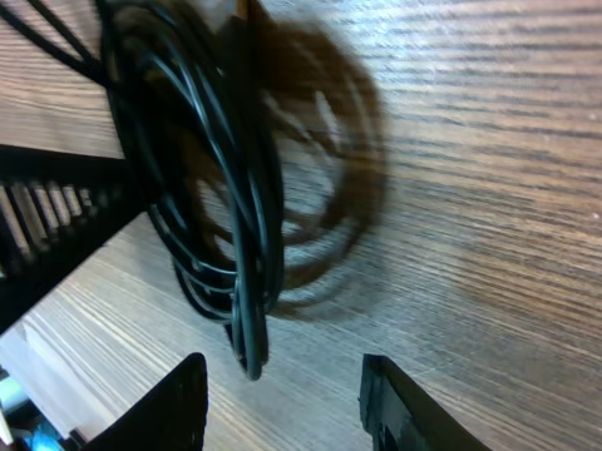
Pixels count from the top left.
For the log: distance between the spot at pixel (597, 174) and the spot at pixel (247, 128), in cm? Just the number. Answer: 8
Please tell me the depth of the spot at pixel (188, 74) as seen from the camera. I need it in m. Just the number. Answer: 0.11
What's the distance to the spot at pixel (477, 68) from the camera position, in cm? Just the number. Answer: 9
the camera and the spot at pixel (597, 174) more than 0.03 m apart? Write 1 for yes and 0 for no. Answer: 1
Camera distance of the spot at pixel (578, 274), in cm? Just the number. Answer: 9
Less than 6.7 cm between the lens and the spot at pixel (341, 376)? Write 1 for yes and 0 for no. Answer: 0
